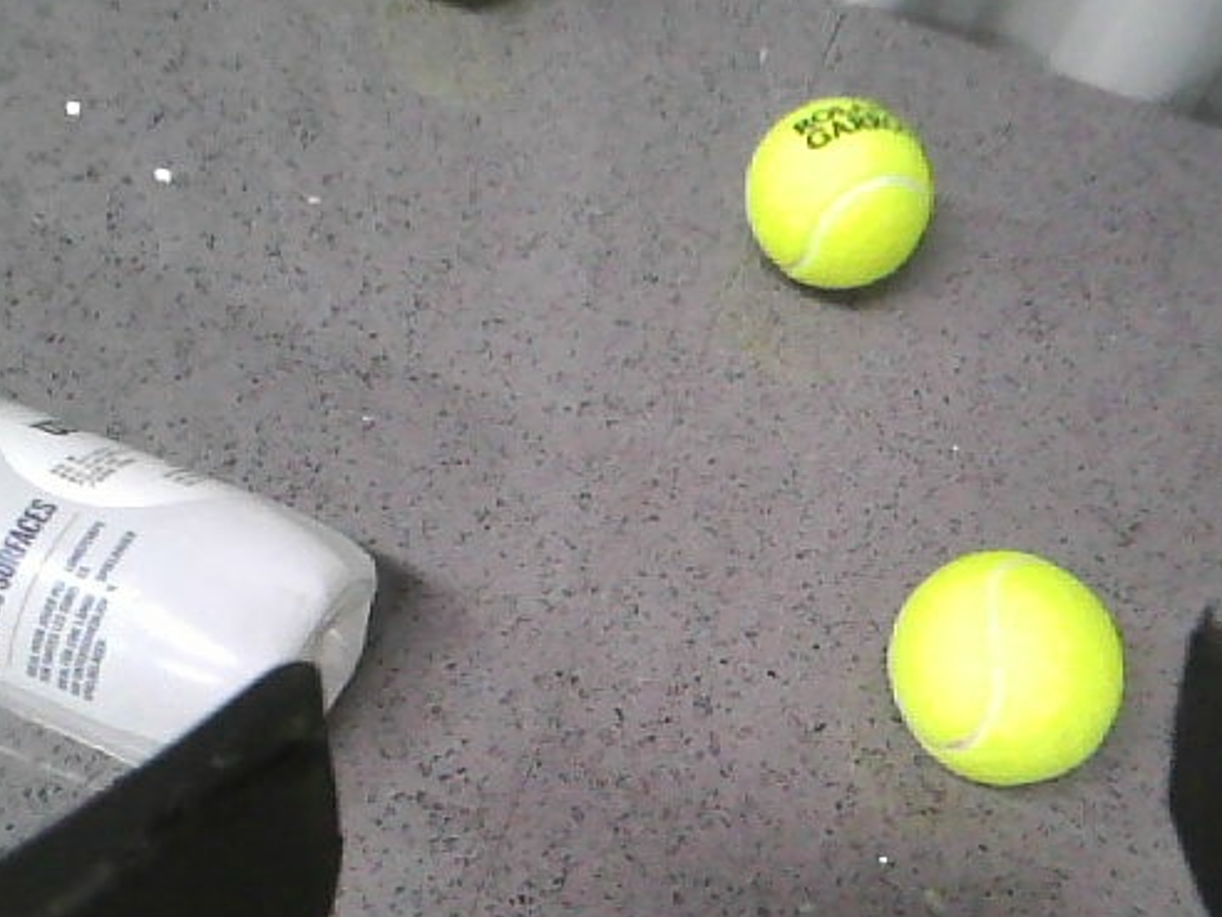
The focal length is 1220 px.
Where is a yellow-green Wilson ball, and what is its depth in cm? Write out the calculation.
Position in the image: (1002, 642)
Opposite edges: (887, 668), (1121, 668)
Size in pixels = 1121 - 887 = 234 px
True size ≈ 6.5 cm
Distance from the camera = focal length × true size / size in pixels = 1220 × 6.5 / 234 = 33.9 cm
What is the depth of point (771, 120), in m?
0.514
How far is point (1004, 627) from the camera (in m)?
0.339
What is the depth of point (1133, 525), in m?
0.436
